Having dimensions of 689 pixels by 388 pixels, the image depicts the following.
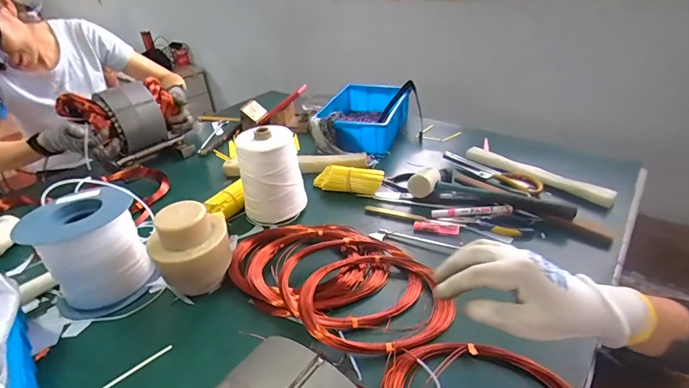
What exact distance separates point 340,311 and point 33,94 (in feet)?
3.463

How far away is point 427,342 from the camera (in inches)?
18.72

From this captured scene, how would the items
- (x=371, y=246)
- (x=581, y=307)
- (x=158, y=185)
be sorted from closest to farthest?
(x=581, y=307), (x=371, y=246), (x=158, y=185)

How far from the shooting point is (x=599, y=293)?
1.075ft

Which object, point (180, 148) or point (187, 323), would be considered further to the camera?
point (180, 148)

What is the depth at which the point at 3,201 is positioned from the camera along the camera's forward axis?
2.723 ft

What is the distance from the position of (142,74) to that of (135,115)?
366 mm

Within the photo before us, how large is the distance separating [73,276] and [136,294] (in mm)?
90

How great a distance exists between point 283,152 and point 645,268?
129.5 cm

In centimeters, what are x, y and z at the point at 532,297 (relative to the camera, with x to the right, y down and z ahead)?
(16.2, 8.9, 32.4)

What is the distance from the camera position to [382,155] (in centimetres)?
95.5

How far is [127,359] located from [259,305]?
17.8 cm

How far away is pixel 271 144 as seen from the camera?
2.154 ft

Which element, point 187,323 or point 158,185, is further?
point 158,185

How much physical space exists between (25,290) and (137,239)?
170 millimetres

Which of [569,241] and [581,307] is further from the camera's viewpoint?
[569,241]

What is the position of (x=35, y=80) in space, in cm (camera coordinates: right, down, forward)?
(-81.1, -29.7, 99.1)

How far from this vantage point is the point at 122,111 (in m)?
0.892

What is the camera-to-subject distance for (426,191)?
2.404 ft

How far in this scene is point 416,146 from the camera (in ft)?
3.235

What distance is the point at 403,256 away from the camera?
598mm

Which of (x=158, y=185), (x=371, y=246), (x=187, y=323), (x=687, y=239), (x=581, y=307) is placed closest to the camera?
(x=581, y=307)

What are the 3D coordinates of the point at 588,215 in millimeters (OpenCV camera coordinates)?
(461, 40, 713)
